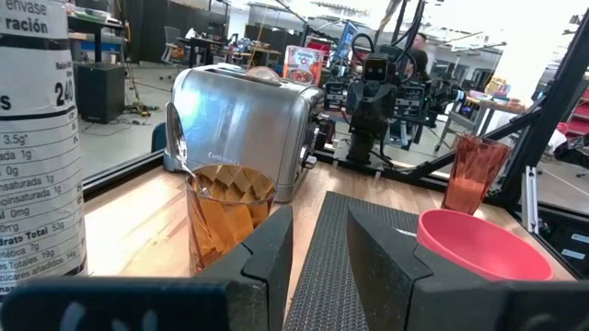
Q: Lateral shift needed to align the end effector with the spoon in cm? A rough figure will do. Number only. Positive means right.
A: -21
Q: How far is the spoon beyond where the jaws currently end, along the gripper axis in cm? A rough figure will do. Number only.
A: 38
